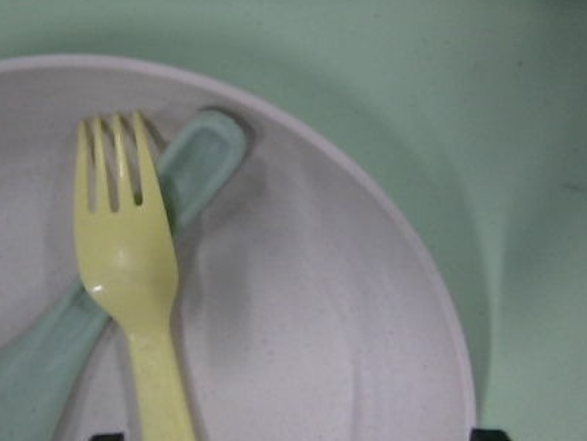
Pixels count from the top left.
[request] How far do you reckon the plate at column 330, row 359 is from the point at column 215, row 123? Answer in a sentence.
[reply] The distance from the plate at column 330, row 359 to the point at column 215, row 123 is 76 mm.
[request] Is the point at column 215, row 123 nearer the camera than the plate at column 330, row 359 is?
[reply] Yes.
[request] depth of the fork at column 129, row 280
Answer in a sentence.
[reply] From the viewpoint of this photo, the fork at column 129, row 280 is 173 mm away.
[request] Estimate how far the point at column 186, row 126 lies from the fork at column 129, row 280 in the physical scene. Answer in a sentence.
[reply] The Euclidean distance from the fork at column 129, row 280 to the point at column 186, row 126 measures 42 mm.
[request] What depth does the camera see the point at column 558, row 438 at? Answer in a sentence.
[reply] The depth at the point at column 558, row 438 is 209 mm.
[request] Find the distance between the point at column 236, row 399 and the camera. Answer in a sentence.
[reply] The point at column 236, row 399 is at a depth of 196 mm.
